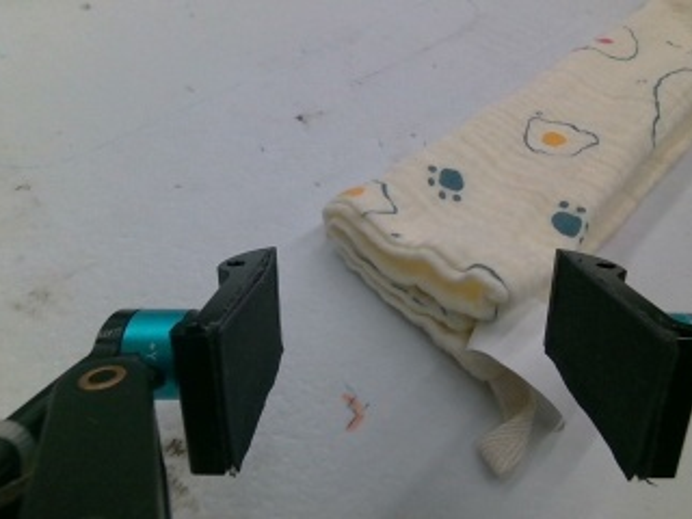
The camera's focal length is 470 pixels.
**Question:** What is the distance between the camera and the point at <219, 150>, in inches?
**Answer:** About 8.0 in.

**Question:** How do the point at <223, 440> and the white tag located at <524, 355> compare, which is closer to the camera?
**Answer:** That would be the point at <223, 440>.

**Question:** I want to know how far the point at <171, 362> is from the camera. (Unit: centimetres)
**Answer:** It's 7.7 cm away.

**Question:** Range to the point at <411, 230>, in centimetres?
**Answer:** The camera is 15.1 cm from the point at <411, 230>.

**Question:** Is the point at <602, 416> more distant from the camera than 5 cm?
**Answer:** Yes

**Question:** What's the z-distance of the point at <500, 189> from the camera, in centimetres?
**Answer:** 16.8 cm.

